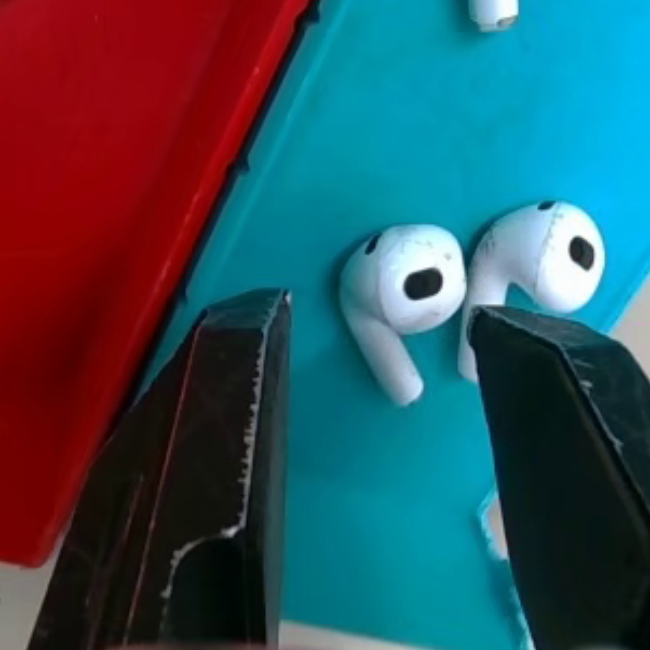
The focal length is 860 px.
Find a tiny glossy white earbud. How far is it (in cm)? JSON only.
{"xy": [404, 279], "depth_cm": 11.8}
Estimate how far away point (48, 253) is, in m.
0.12
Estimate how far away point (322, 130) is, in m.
0.12
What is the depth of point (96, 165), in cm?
11.9
